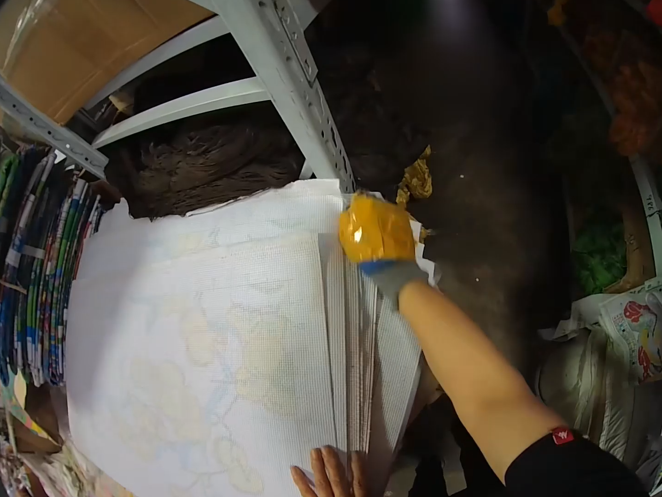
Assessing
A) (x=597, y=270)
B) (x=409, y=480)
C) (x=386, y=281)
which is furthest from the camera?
(x=409, y=480)

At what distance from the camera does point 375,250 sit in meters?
0.302

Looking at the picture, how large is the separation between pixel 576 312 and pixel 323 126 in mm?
848

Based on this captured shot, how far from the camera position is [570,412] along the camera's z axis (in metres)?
0.512

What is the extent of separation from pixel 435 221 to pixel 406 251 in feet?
3.176

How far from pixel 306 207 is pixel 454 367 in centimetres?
26.0

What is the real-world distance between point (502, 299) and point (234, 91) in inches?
44.26

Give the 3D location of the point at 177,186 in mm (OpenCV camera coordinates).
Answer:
(-237, -98, 387)

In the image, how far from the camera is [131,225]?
0.454m

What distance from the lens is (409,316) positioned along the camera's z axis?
0.279 m

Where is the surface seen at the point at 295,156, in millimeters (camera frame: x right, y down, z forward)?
(-49, -125, 369)

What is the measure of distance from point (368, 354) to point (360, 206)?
0.172 m

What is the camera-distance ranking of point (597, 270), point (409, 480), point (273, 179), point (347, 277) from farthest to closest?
point (409, 480)
point (597, 270)
point (273, 179)
point (347, 277)

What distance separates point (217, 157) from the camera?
1.115 feet

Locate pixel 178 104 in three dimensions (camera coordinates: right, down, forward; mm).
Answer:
(-186, -178, 277)

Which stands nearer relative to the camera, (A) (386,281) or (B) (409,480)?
(A) (386,281)

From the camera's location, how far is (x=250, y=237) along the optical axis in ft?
1.219

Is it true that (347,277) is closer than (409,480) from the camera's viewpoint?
Yes

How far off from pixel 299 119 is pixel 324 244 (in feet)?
0.496

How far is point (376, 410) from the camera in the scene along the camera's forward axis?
0.294 meters

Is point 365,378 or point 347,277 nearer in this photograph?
point 365,378

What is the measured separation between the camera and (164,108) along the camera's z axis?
0.930 feet

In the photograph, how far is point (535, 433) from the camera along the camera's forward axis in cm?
13.6
